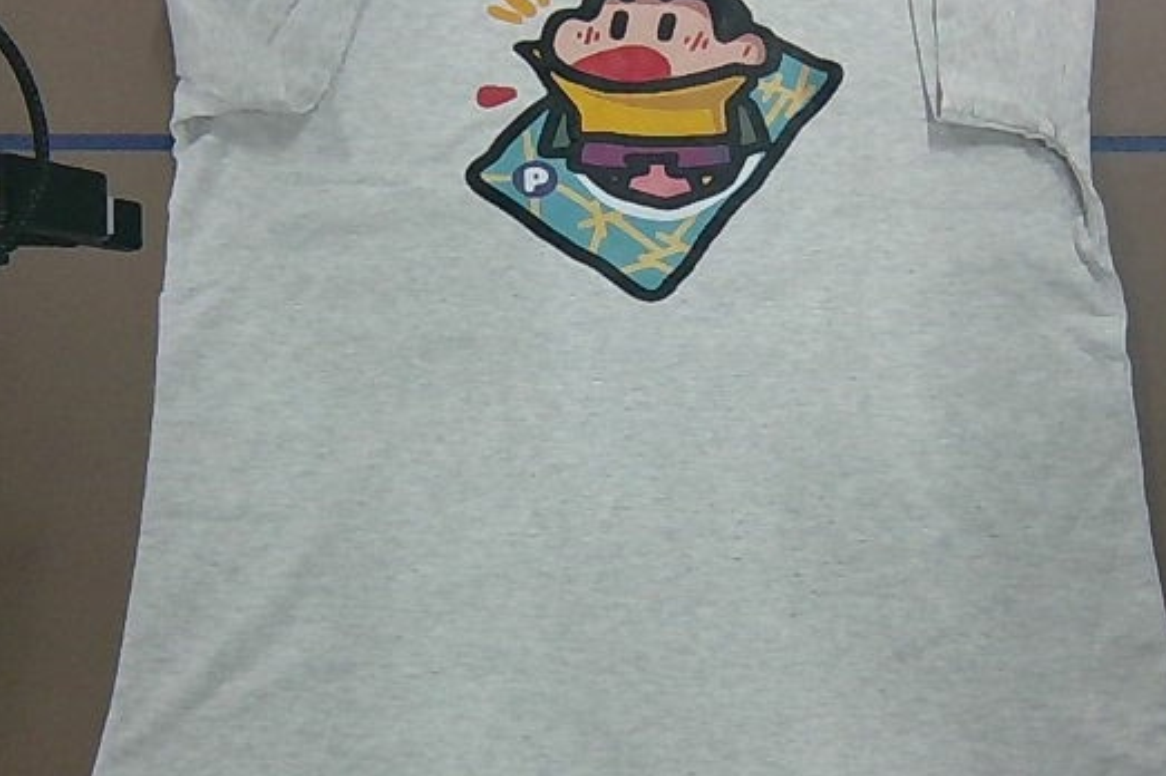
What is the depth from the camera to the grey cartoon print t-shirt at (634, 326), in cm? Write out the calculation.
True size: about 53.7 cm
Edges: (144, 314), (1123, 338)
Apparent size = sqrt((1123 - 144)^2 + (338 - 314)^2) = 979 px
Focal length: about 1560 px
Depth = focal length * true size / apparent size = 1560 * 53.7 / 979 = 85.6 cm
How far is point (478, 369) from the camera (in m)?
0.850
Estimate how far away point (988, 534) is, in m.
0.818
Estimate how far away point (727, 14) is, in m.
0.932
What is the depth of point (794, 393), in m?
0.847
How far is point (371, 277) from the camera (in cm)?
86.5
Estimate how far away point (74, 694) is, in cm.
78.9
